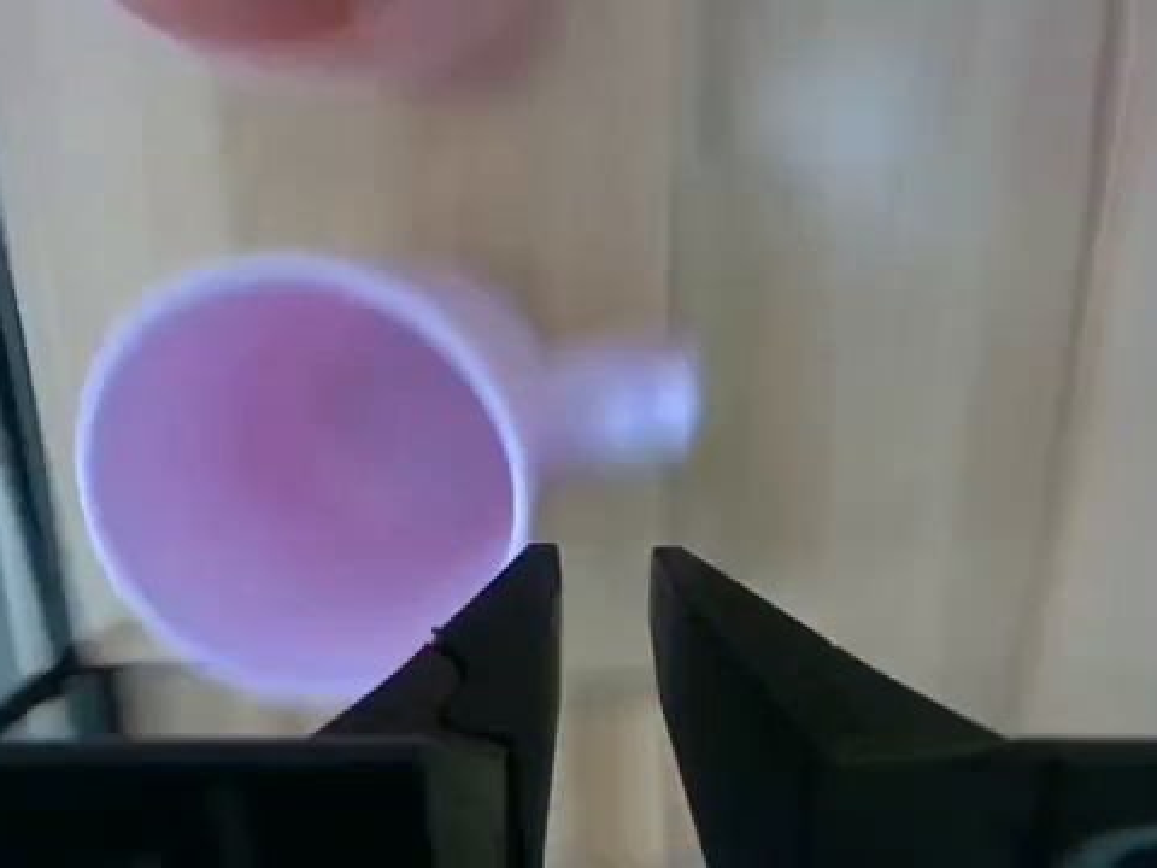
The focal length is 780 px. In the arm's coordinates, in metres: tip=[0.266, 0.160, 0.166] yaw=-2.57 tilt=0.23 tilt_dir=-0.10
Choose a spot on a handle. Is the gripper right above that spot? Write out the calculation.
Handle: at (615, 403)
Spot straight below the gripper: (650, 411)
Offset right in the image ≈ -0.011 m
Offset up in the image ≈ 0.002 m
Image right, in the arm's axes = (cos(yaw), sin(yaw)) = (cos(-2.57), sin(-2.57)) = (-0.841, -0.541)
Image up, in the arm's axes = (-sin(yaw), cos(yaw)) = (0.541, -0.841)
Move = offset right * image right + offset up * image up = -0.011 * (-0.841, -0.541) + 0.002 * (0.541, -0.841) = (0.010, 0.004) m
Target = tip + move = (0.266, 0.160) + (0.010, 0.004) = (0.276, 0.164) m
Length of the move = sqrt(0.010^2 + 0.004^2) = 0.011 m
Lined up (within 0.02 m)? 0.011 < 0.02, so yes
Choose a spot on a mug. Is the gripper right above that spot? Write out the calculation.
Mug: at (300, 471)
Spot straight below the gripper: (650, 411)
Offset right in the image ≈ -0.112 m
Offset up in the image ≈ -0.021 m
Image right, in the arm's axes = (cos(yaw), sin(yaw)) = (cos(-2.57), sin(-2.57)) = (-0.841, -0.541)
Image up, in the arm's axes = (-sin(yaw), cos(yaw)) = (0.541, -0.841)
Move = offset right * image right + offset up * image up = -0.112 * (-0.841, -0.541) + (-0.021) * (0.541, -0.841) = (0.083, 0.078) m
Target = tip + move = (0.266, 0.160) + (0.083, 0.078) = (0.349, 0.238) m
Length of the move = sqrt(0.083^2 + 0.078^2) = 0.114 m
Lined up (within 0.02 m)? 0.114 >= 0.02, so no
